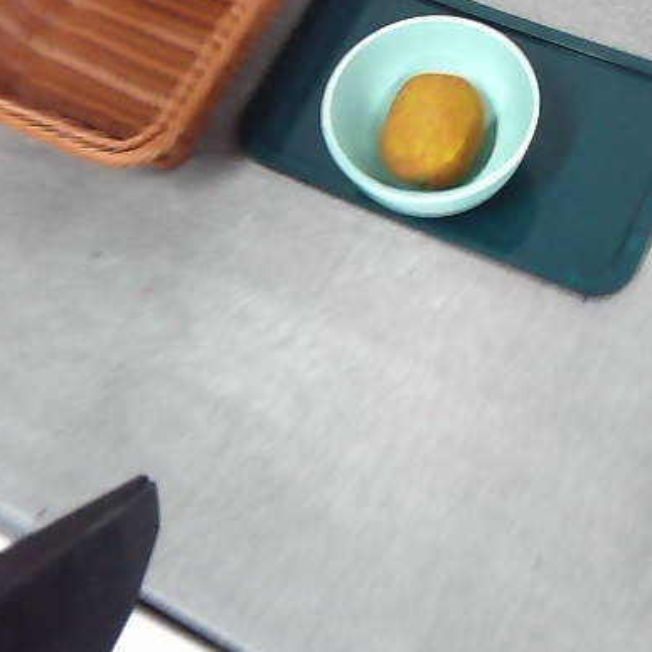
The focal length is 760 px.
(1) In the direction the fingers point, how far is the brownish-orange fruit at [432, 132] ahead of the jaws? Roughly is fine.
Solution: 33 cm
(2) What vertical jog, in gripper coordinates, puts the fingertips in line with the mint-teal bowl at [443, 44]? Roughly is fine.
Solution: up by 6 cm
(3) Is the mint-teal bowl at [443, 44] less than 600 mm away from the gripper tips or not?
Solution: yes
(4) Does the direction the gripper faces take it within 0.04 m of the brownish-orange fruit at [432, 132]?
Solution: yes
